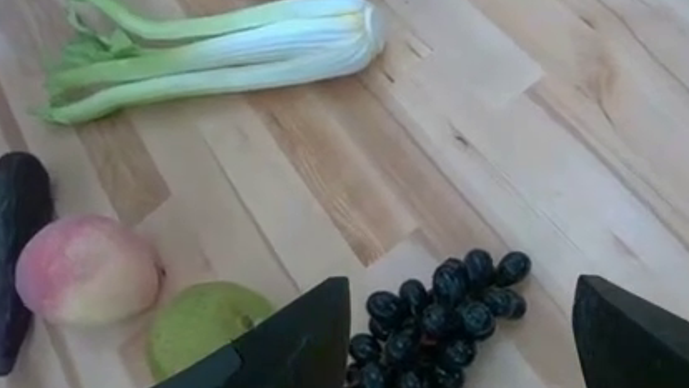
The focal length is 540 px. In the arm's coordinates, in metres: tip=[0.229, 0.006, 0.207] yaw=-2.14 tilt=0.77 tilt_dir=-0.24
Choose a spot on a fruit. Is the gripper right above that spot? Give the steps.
Fruit: at (87, 268)
Where the gripper would land: (552, 371)
Gap right in the picture ≈ -0.269 m
Gap up in the picture ≈ 0.061 m
Picture right, in the arm's axes = (cos(yaw), sin(yaw)) = (cos(-2.14), sin(-2.14)) = (-0.539, -0.842)
Picture up, in the arm's axes = (-sin(yaw), cos(yaw)) = (0.842, -0.539)
Move = gap right · picture right + gap up · picture up = -0.269 · (-0.539, -0.842) + 0.061 · (0.842, -0.539) = (0.196, 0.194) m
New position = tip + move = (0.229, 0.006) + (0.196, 0.194) = (0.425, 0.200) m
Distance to move = √(0.196² + 0.194²) = 0.276 m
Lined up (within 0.02 m)? 0.276 ≥ 0.02, so no
